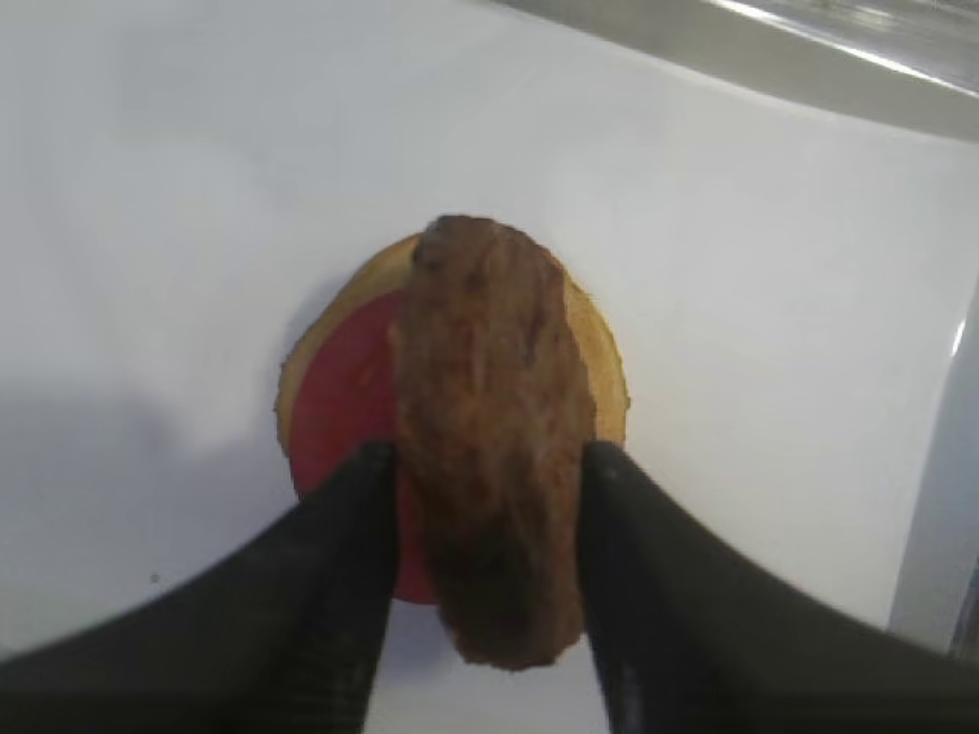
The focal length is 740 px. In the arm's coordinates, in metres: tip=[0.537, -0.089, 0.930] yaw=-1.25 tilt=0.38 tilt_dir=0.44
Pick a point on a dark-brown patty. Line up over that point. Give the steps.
Dark-brown patty: pixel (493, 445)
Spot straight below the gripper: (491, 497)
Offset right in the picture ≈ 0.001 m
Offset up in the picture ≈ 0.010 m
Picture right, in the arm's axes = (cos(yaw), sin(yaw)) = (cos(-1.25), sin(-1.25)) = (0.315, -0.949)
Picture up, in the arm's axes = (-sin(yaw), cos(yaw)) = (0.949, 0.315)
Move = offset right * picture right + offset up * picture up = 0.001 * (0.315, -0.949) + 0.010 * (0.949, 0.315) = (0.010, 0.002) m
New position = tip + move = (0.537, -0.089) + (0.010, 0.002) = (0.547, -0.087) m
Distance to move = sqrt(0.010^2 + 0.002^2) = 0.010 m
Lined up already (within 0.02 m)? 0.010 < 0.02, so yes
